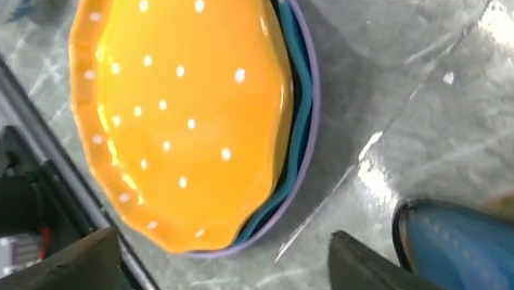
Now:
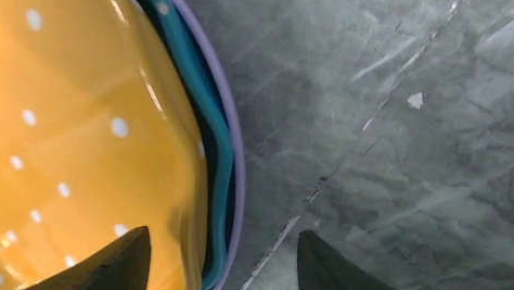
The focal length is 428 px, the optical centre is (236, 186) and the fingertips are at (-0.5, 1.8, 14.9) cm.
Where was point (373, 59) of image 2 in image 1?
[421, 48]
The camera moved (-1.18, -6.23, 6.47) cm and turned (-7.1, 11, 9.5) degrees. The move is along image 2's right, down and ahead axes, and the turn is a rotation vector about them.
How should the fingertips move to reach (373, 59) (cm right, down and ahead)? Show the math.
In image 1: (421, 48)
Lens distortion: small
Corrected for the turn = (421, 48) rotated by (7.1, -11, -9.5) degrees = (308, -26)
Shift in y = -26 - 59 = -85 px
Pixels from centre = -26 - 186 = -212 px
Depth = (focal length · move down - pixels from centre · move ahead) / shift = (428 · (-6.23) - (-212) · 6.47) / (-85) = (-2666.44 - (-1371.64)) / (-85) = -1294.8 / (-85) = 15.2 cm
Right of the camera = (x - centre x) · depth / focal length = (373 - 236) · 15.2 / 428 = 4.9 cm
Down from the camera = (y - centre y) · depth / focal length = (59 - 186) · 15.2 / 428 = -4.5 cm
From the fingertips = (right, down, depth) - fingertips = (4.9, -4.5, 15.2) - (-0.5, 1.8, 14.9) = (5.4, -6.3, 0.3) cm
Would the fingertips close on that exact spot? no
